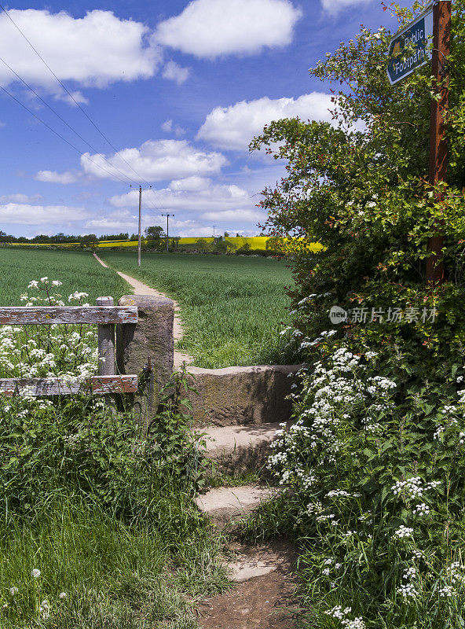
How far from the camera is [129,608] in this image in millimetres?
2811

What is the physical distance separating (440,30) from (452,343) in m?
2.65

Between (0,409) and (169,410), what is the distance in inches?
55.3

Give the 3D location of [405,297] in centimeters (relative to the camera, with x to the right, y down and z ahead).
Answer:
(151, -15, 378)

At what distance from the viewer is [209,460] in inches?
160

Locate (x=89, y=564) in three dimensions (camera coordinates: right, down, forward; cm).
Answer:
(-100, 175, 303)

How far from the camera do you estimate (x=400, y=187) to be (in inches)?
159

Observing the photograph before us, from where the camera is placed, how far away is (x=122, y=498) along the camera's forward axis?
3.38 m

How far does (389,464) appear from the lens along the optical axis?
271 cm

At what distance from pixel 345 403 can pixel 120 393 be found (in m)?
2.01

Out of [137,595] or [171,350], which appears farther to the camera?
[171,350]

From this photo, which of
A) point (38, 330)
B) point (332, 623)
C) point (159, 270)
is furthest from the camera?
point (159, 270)

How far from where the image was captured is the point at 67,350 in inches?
171

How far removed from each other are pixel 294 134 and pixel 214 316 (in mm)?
5315

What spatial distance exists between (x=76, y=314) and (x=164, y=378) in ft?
3.26

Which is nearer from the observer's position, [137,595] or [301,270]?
[137,595]

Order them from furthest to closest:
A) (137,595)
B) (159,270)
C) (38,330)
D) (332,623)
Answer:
(159,270), (38,330), (137,595), (332,623)

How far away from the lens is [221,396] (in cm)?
481

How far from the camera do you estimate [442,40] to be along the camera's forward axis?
12.2 feet

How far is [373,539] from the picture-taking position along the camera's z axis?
2.70 meters

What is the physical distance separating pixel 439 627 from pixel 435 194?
3.15 m

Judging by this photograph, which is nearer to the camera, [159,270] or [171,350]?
[171,350]

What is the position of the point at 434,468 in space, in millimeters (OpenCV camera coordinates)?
(1272, 971, 2727)
